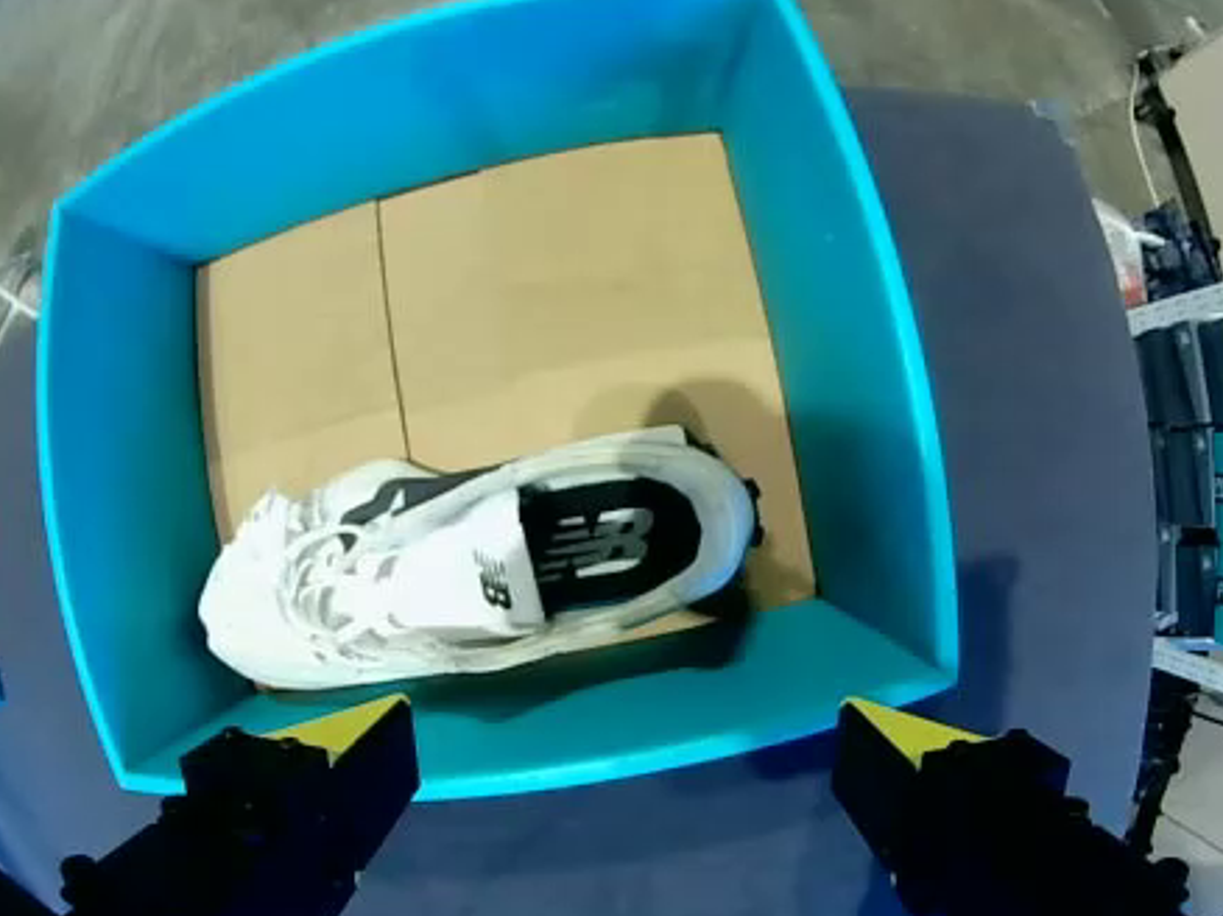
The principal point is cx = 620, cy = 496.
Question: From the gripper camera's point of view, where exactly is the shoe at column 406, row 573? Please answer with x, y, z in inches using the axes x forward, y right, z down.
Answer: (9.0, -3.6, 1.3)

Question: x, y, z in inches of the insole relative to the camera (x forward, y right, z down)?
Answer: (10.7, -0.4, 0.8)

